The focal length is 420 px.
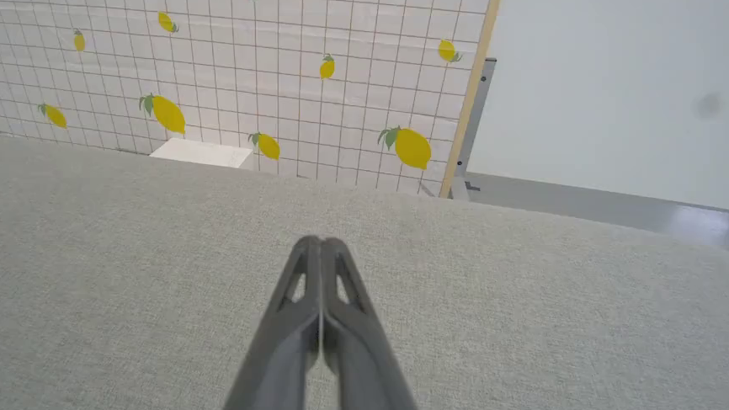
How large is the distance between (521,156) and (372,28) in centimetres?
51.2

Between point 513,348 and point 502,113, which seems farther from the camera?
point 502,113

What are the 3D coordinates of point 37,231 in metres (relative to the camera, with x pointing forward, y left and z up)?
(0.308, 0.271, -0.022)

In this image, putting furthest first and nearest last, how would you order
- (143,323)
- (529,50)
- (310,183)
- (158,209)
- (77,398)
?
(529,50), (310,183), (158,209), (143,323), (77,398)

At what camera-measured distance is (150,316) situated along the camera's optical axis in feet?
0.83

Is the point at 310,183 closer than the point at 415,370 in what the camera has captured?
No

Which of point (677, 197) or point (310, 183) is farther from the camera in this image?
point (677, 197)

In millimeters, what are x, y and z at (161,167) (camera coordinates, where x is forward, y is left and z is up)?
(422, 218, 40)

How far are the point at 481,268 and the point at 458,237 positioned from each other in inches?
1.76

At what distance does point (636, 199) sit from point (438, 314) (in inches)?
40.56

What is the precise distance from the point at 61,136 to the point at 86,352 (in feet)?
3.39

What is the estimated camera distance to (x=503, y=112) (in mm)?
1030

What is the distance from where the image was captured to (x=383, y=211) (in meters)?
0.41

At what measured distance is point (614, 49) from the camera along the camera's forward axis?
36.83 inches

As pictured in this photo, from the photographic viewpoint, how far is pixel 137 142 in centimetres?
98.0

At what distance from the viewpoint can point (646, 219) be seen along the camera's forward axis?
112.3 centimetres

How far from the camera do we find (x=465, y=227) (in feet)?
1.32

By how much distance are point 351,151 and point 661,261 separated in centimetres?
63.5

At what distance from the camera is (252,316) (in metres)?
0.27

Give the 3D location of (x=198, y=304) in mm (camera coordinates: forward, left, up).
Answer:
(267, 111, -67)

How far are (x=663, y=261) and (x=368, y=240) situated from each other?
0.867 ft

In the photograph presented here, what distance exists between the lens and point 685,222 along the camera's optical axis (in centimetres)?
112.4

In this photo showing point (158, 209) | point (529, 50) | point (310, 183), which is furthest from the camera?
point (529, 50)
